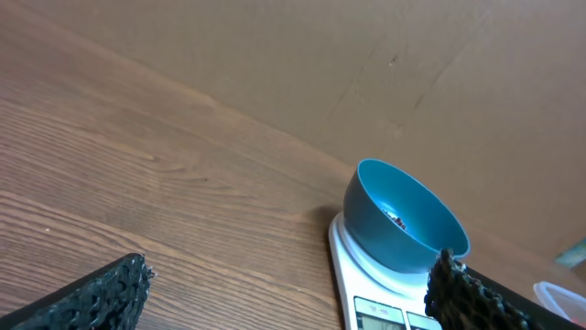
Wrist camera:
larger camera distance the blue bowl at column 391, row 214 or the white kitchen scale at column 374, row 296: The blue bowl
